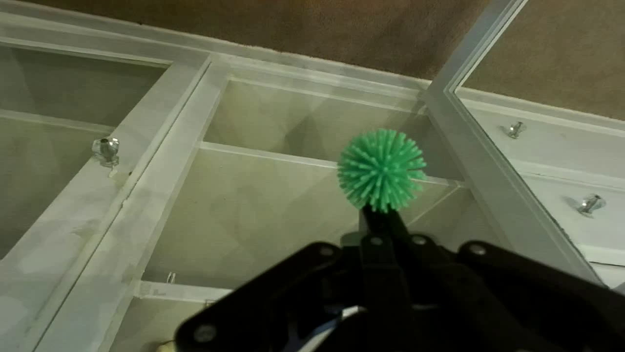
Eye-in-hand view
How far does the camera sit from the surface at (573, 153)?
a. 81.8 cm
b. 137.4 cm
a.

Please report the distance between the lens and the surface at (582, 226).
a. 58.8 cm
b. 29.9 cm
a.

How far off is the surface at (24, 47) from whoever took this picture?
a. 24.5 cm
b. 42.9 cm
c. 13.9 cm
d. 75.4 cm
d.

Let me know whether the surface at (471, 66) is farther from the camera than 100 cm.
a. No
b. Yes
a.

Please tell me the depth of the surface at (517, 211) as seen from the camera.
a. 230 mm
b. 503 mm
b.

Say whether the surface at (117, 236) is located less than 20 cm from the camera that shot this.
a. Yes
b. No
b.

